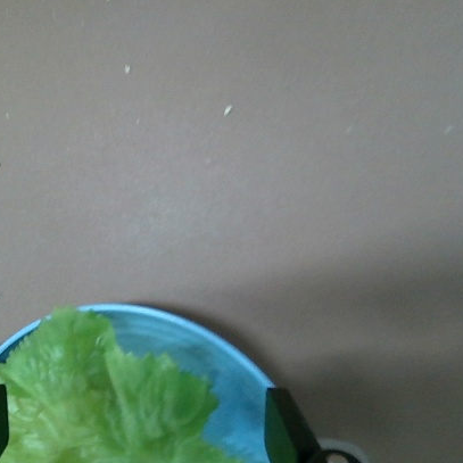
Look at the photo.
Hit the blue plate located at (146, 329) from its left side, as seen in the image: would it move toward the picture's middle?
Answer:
Yes
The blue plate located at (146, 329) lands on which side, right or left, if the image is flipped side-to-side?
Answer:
Right
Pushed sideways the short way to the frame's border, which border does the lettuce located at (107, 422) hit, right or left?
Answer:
Left
